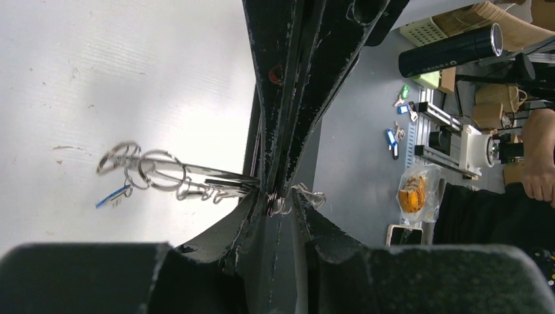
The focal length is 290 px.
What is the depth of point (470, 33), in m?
0.619
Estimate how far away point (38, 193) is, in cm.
30.1
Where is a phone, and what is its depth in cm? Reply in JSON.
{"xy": [403, 235], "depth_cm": 73.0}
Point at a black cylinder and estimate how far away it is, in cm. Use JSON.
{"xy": [474, 45], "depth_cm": 61.0}
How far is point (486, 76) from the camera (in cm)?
300.9
